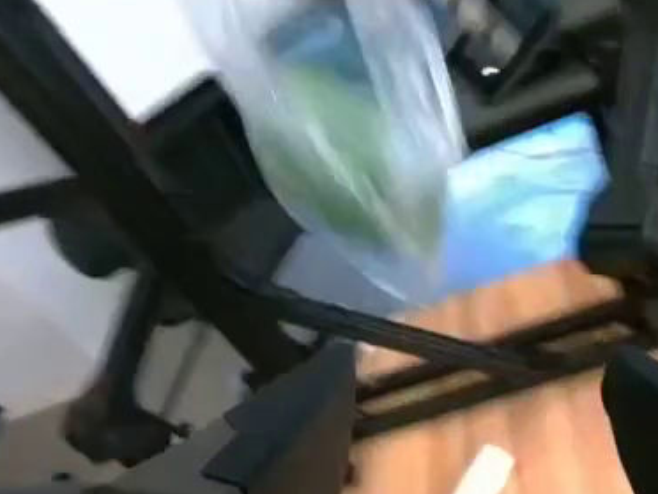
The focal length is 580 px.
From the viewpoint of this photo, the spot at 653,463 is 8 centimetres away.
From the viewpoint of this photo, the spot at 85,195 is 49 centimetres away.
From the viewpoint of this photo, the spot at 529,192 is 222 centimetres away.
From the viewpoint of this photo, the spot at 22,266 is 233 centimetres away.
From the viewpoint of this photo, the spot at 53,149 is 47 centimetres away.
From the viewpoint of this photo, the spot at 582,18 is 66 centimetres away.
